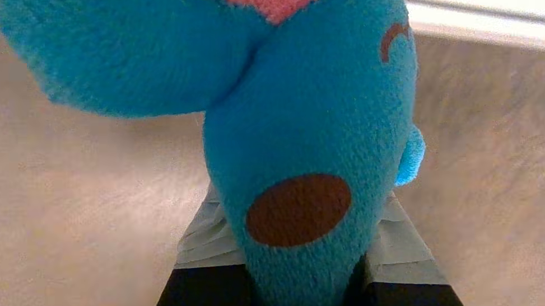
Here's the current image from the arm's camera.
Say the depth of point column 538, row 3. About 49.4 centimetres.
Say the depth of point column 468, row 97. About 61.9 centimetres.
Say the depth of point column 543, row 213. About 83.6 centimetres.
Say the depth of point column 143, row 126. About 47.9 centimetres.
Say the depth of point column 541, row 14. About 50.3 centimetres.
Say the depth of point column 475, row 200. About 74.0 centimetres.
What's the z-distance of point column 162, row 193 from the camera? I'd estimate 53.1 centimetres.
